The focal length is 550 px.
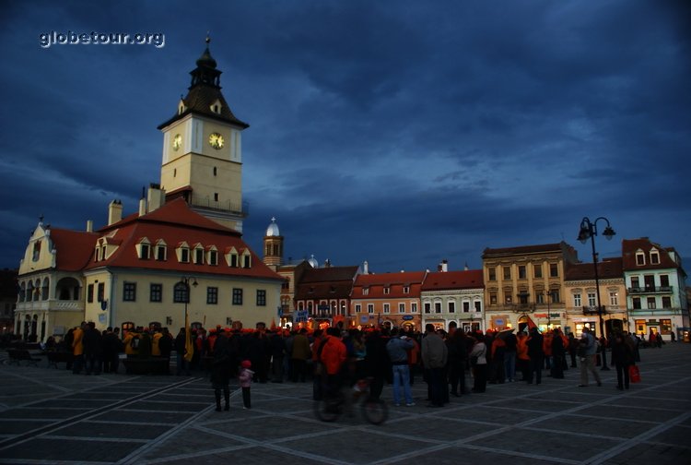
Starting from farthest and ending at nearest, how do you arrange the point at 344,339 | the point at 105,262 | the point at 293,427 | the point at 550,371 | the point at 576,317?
the point at 576,317, the point at 105,262, the point at 550,371, the point at 344,339, the point at 293,427

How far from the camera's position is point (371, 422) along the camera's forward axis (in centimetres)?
1127

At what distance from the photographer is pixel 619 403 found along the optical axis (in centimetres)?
1399

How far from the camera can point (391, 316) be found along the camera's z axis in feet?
253

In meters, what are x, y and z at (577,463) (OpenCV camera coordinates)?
(3.32, 3.30, 7.87)

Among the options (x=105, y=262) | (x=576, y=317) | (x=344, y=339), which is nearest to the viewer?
(x=344, y=339)

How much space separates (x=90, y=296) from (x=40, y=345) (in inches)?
265

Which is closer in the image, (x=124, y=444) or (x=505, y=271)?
(x=124, y=444)

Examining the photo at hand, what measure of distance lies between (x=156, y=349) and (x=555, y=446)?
1744cm

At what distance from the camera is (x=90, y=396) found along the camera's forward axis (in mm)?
15078

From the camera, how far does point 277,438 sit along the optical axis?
31.6 feet

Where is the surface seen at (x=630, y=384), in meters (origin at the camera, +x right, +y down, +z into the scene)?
(9.76, 5.19, 18.83)

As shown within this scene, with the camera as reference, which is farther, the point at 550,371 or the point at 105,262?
the point at 105,262

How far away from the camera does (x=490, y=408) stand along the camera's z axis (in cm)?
1341

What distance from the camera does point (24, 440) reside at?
922 centimetres

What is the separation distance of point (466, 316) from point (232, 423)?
6408cm

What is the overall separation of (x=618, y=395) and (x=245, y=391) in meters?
10.6

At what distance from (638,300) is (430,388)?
195 feet

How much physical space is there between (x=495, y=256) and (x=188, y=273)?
41953 millimetres

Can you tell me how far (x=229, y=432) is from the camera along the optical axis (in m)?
10.2

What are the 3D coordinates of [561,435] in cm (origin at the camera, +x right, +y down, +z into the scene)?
(390, 365, 992)

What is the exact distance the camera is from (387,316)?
77000mm

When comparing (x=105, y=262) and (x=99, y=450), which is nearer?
(x=99, y=450)
